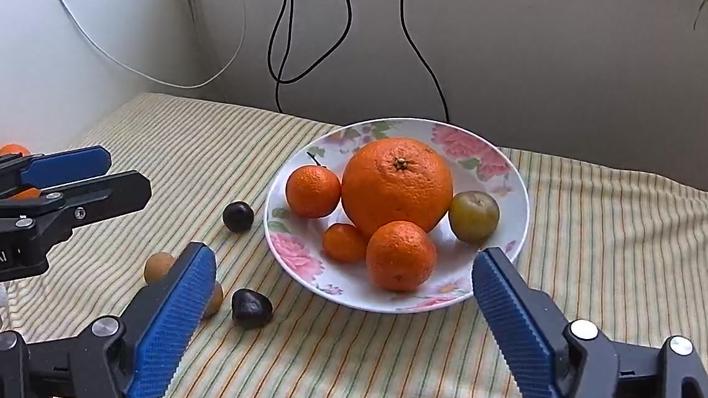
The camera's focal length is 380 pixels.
Quick check: width of the small oval orange fruit near (401,256)? Use a full sentence.
Answer: The breadth of the small oval orange fruit near (401,256) is about 1.5 inches.
Which of the two, the tangerine near (343,242) or the flowered plate near (478,166), is further from the camera? Use a full sentence.
Answer: From the camera's viewpoint, the farther of the tangerine near (343,242) and the flowered plate near (478,166) is the flowered plate.
depth from camera for the big orange near (395,177)
Use a full sentence.
Answer: The camera sees the big orange near (395,177) at a depth of 8.9 inches.
what depth is the small oval orange fruit near (401,256) at
Use a full sentence.
Answer: From the viewpoint of this photo, the small oval orange fruit near (401,256) is 7.5 inches away.
